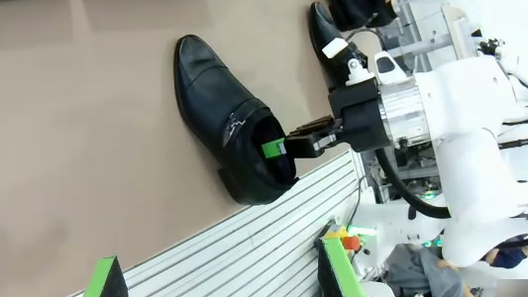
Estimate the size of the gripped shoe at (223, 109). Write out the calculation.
True size ≈ 26.8 cm
Edge pixels: (179, 40), (278, 196)
Size in the image = sqrt((278 - 179)^2 + (196 - 40)^2) = 185 px
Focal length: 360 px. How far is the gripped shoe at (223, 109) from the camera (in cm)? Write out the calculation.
Distance from the camera = focal length * true size / size in the image = 360 * 26.8 / 185 = 52.2 cm
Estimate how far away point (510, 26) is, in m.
2.629
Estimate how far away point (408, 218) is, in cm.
84.4
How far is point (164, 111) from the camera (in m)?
0.502
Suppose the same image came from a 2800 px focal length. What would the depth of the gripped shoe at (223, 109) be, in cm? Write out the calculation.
Distance from the camera = focal length * true size / size in the image = 2800 * 26.8 / 185 = 405.6 cm
